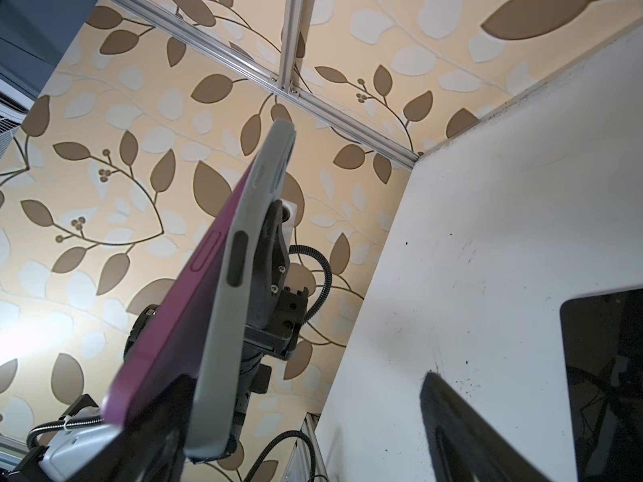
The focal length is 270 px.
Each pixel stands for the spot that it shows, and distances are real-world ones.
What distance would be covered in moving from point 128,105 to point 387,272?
77.5 centimetres

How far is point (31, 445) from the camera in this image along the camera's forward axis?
294mm

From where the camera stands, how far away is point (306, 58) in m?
0.63

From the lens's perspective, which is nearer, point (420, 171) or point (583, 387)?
point (583, 387)

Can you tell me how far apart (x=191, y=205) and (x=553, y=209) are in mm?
718

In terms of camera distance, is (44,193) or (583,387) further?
(44,193)

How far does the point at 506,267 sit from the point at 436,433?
0.33m

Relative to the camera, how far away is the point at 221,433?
2.92 inches

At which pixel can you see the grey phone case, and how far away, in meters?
(220, 333), 0.081 meters

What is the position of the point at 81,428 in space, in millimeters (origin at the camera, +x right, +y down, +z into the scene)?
(-270, 197, 293)

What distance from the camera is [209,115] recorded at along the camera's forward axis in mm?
718

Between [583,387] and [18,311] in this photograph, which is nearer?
[583,387]

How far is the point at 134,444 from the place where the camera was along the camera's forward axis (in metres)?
0.06

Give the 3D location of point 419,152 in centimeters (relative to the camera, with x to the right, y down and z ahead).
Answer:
(28.1, -24.0, 78.9)

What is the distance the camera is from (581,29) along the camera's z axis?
1.235 feet

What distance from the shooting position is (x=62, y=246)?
0.63 metres

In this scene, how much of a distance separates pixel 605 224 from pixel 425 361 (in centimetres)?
25.9

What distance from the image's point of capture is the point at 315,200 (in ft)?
2.53
